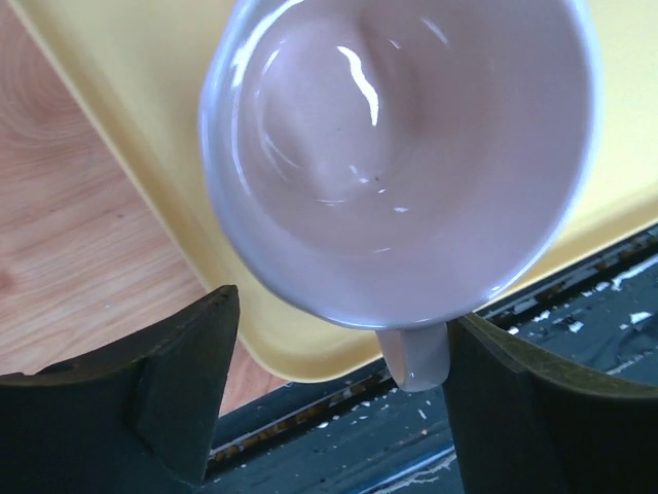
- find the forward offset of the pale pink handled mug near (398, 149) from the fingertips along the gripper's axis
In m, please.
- roughly 0.057 meters
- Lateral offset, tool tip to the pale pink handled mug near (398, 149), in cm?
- right by 2.5 centimeters
